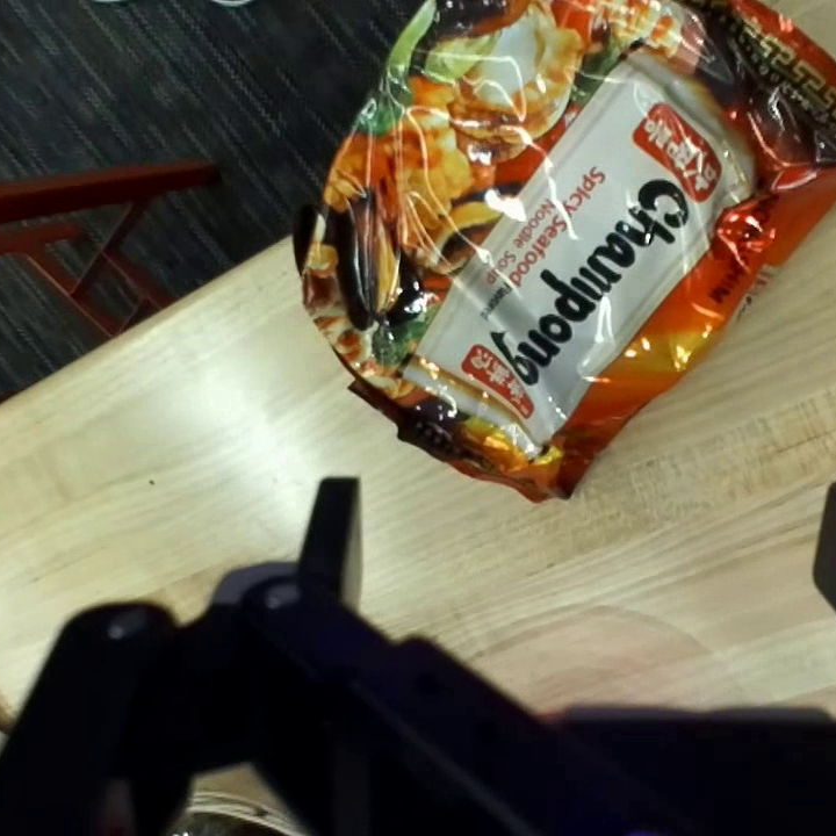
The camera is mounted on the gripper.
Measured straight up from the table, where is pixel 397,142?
1.6 in

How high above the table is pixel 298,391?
0.0 in

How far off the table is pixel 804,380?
0.0 in

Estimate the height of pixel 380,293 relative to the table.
1.7 in

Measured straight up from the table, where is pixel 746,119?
1.2 in

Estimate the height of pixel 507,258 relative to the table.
1.7 in

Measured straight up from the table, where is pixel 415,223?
1.7 in

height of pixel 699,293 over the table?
1.6 in

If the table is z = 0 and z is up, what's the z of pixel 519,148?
1.6 in

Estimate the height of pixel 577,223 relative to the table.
1.7 in

